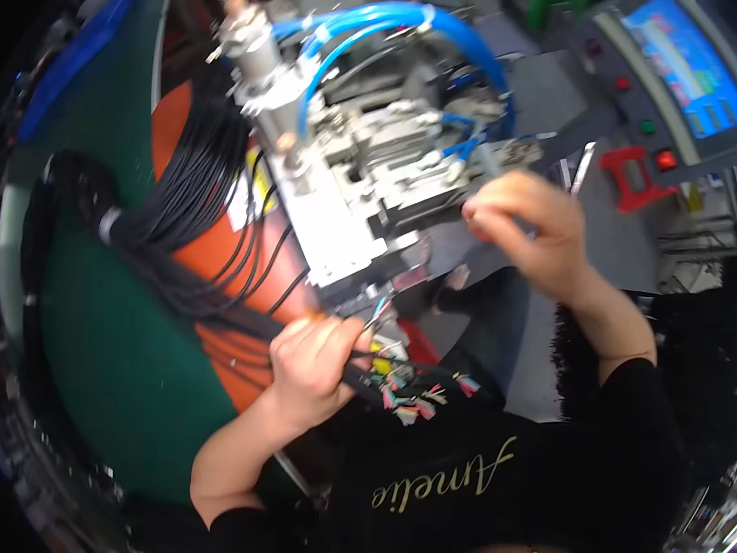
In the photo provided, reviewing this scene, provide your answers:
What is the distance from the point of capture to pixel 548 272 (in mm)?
172

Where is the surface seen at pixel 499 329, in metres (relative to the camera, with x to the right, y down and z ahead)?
(0.281, 0.114, 0.554)

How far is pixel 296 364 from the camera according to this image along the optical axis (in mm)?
195

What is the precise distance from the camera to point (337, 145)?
0.253 meters

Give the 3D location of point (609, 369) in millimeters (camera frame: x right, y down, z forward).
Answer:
(285, 109, 232)

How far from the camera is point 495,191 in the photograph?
0.559 ft

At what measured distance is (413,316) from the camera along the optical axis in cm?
106.1

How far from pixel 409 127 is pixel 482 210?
13.9 centimetres

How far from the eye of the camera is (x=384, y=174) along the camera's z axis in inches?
9.62

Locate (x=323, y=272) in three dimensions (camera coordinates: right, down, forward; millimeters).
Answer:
(-33, -3, 210)

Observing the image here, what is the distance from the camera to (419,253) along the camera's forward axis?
0.425 meters

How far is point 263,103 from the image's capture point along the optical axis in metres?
0.141

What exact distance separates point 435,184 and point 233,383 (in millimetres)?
300

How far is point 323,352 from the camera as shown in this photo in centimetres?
19.7
